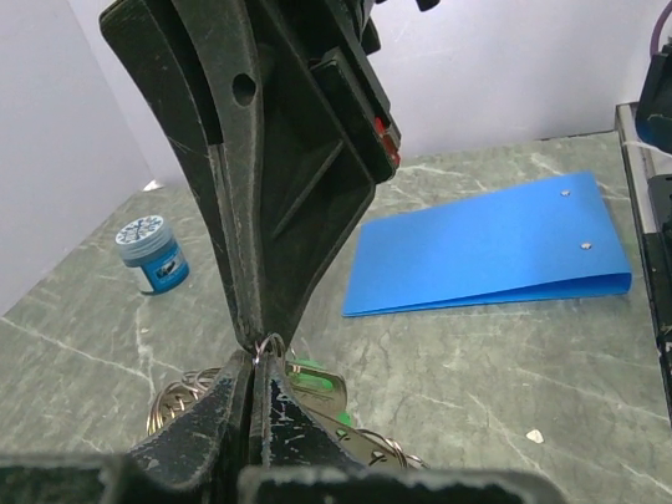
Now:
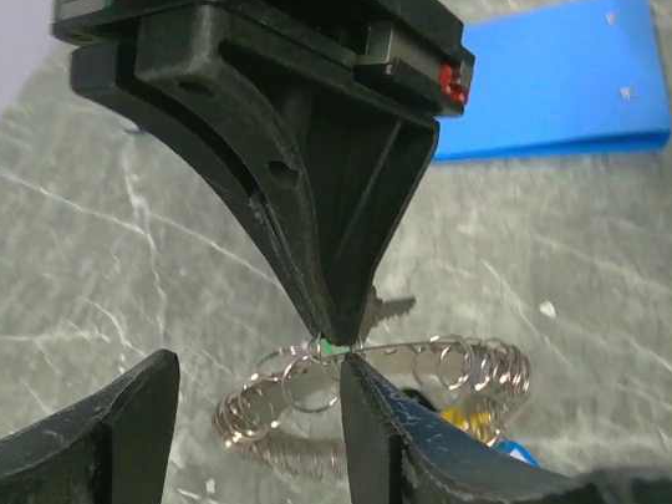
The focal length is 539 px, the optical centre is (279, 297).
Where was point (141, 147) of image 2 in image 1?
[154, 306]
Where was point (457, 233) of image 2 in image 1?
[442, 369]
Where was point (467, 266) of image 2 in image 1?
[452, 399]
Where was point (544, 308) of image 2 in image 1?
[531, 434]
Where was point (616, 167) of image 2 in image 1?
[588, 308]
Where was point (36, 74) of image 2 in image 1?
[73, 251]
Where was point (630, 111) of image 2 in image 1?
[591, 259]
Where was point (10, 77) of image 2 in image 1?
[50, 253]
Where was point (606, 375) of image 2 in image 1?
[603, 500]
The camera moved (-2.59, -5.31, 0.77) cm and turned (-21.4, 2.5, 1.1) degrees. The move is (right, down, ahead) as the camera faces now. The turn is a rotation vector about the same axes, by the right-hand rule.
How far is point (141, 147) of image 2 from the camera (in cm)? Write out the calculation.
Same point in image 1: (154, 306)
Lens distortion: small
With the camera's turn undone = (154, 306) rotated by (21.4, -2.5, -1.1) degrees = (118, 98)
Shift in y = 98 − 147 = -49 px
Pixels from centre = 98 − 297 = -199 px
Depth = (focal length × move down − pixels from centre × move ahead) ÷ shift = (539 × (-5.31) − (-199) × 0.77) ÷ (-49) = (-2862.09 − (-153.23)) ÷ (-49) = -2708.86 ÷ (-49) = 55.3 cm
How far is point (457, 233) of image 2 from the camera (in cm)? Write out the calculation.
Same point in image 1: (442, 369)
Lens distortion: small
With the camera's turn undone = (442, 369) rotated by (21.4, -2.5, -1.1) degrees = (419, 162)
Shift in y = 162 − 233 = -71 px
Pixels from centre = 162 − 297 = -135 px
Depth = (focal length × move down − pixels from centre × move ahead) ÷ shift = (539 × (-5.31) − (-135) × 0.77) ÷ (-71) = (-2862.09 − (-103.95)) ÷ (-71) = -2758.14 ÷ (-71) = 38.8 cm
